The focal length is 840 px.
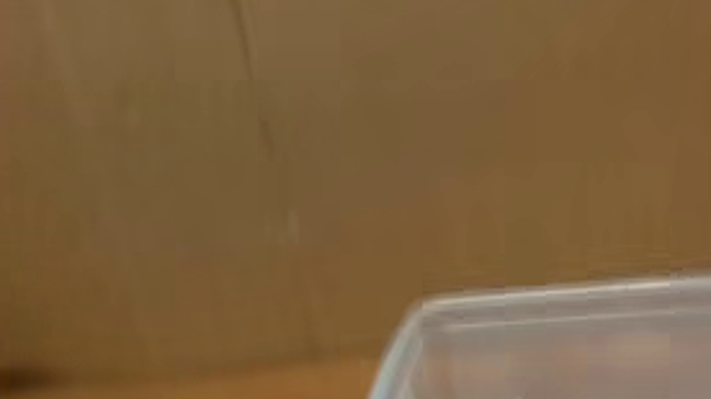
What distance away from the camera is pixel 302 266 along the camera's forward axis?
0.654 meters

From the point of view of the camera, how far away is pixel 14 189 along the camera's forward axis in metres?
0.664

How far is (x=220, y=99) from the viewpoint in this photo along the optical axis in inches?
24.30

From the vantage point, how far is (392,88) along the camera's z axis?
1.966 ft

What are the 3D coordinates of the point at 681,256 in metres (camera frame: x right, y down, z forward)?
(0.238, 0.041, 0.616)

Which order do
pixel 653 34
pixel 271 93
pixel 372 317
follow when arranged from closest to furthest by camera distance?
pixel 653 34, pixel 271 93, pixel 372 317

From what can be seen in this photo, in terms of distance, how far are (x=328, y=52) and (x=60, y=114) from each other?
21.5 centimetres

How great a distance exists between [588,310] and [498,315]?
0.163 feet

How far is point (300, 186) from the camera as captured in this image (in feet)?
2.076

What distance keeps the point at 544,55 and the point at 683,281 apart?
0.644ft

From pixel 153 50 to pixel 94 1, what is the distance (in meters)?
0.055

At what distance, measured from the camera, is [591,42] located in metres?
0.573

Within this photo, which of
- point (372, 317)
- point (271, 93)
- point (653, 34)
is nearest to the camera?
point (653, 34)

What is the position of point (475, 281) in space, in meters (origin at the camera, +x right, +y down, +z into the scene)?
(0.091, 0.063, 0.641)

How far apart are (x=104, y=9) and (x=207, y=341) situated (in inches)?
10.85

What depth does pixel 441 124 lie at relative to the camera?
60.4 cm

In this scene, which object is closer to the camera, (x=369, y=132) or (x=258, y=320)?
(x=369, y=132)

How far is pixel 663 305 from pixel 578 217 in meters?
0.162

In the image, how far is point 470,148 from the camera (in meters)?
0.607

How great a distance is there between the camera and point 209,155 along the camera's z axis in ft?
2.077

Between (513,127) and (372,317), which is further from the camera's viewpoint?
(372,317)

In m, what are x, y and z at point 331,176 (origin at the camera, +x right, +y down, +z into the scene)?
(-0.019, -0.017, 0.627)

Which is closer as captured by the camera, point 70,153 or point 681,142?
point 681,142
